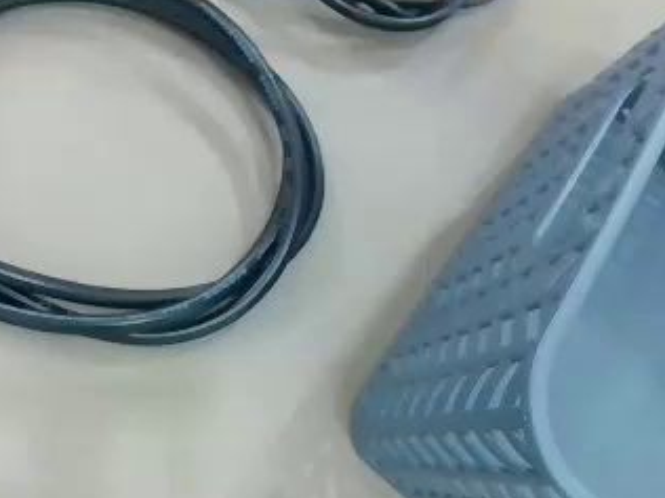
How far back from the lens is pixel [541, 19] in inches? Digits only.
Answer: 13.7
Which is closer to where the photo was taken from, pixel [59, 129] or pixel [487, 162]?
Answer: pixel [59, 129]
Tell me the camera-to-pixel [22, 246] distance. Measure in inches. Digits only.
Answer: 9.5
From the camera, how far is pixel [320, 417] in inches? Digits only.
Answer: 10.3
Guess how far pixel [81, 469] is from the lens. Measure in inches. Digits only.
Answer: 9.1
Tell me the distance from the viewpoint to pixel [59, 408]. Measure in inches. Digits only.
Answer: 9.2
